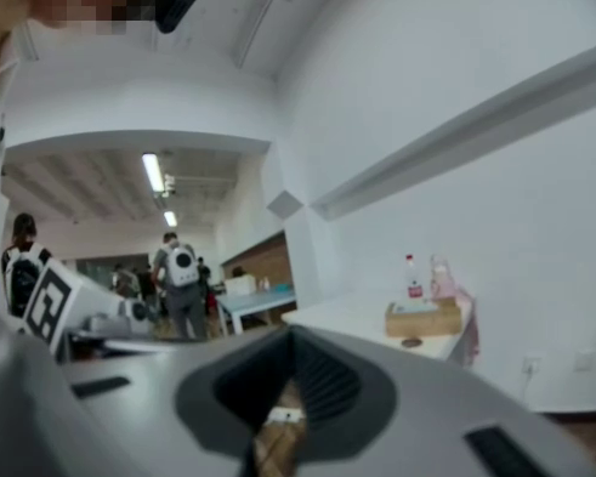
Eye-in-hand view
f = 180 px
Q: If I'm looking through this camera, how far away is the spot at <220, 81> in feet? A rough figure will do. Format: JSON
A: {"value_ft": 4}
Q: Depth ordering question: the spot at <202, 89> in front of the spot at <437, 344> relative to the camera? Format: JSON
A: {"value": false}
Q: Answer this for the image: the spot at <121, 256> closer to the camera than the spot at <210, 84>? Format: JSON
A: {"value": false}
Q: Which is closer to the camera if you compare the spot at <299, 114> and the spot at <331, 87>? Format: JSON
A: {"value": "spot at <331, 87>"}
